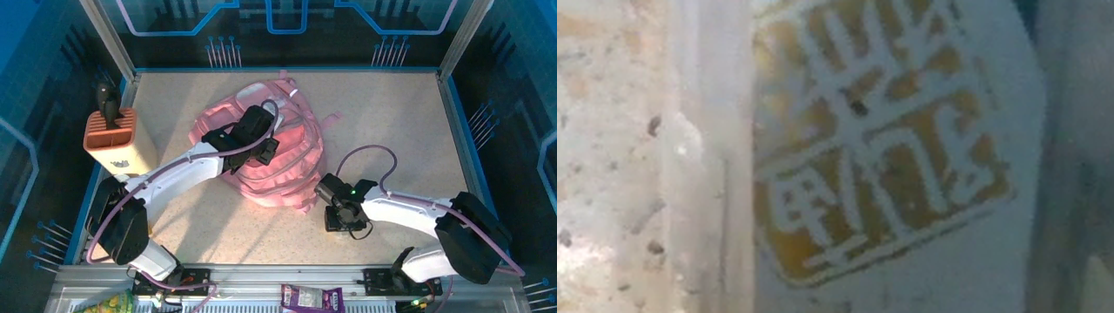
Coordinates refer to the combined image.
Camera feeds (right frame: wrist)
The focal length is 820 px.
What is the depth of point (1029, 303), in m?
0.070
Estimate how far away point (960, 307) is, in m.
0.069
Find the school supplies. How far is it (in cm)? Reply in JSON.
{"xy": [868, 186], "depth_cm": 6.5}
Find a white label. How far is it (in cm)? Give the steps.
Pixel: (879, 145)
Endpoints: (754, 258), (1027, 258)
Apparent span = 1027 - 754 = 273 px
True span ≈ 2.3 cm
Distance = focal length · true span / apparent span = 820 · 2.3 / 273 = 6.9 cm
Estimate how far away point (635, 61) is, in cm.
8.0
